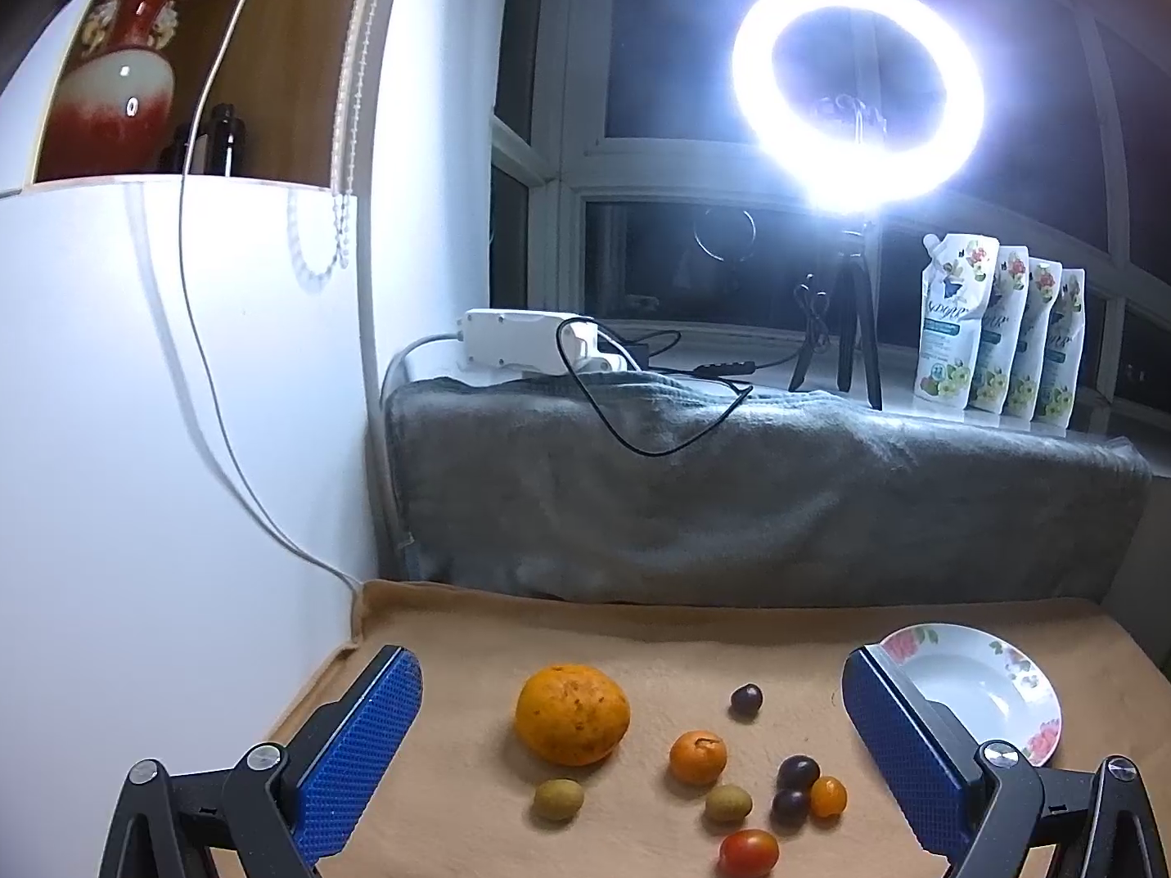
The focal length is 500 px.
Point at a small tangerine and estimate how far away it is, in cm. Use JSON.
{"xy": [698, 757], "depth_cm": 28.0}
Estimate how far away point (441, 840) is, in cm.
23.3
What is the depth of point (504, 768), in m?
0.292
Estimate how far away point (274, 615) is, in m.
0.290
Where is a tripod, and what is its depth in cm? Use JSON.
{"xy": [847, 311], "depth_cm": 45.5}
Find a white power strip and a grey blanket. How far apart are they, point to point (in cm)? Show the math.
White power strip: pixel (520, 339), depth ≈ 40.6 cm
Grey blanket: pixel (765, 490), depth ≈ 39.3 cm
Difference across the image ≈ 23.9 cm
Depth difference = 40.6 − 39.3 = 1.3 cm
Distance = √(difference across the image² + depth difference²) = √(23.9² + 1.3²) = 23.9 cm
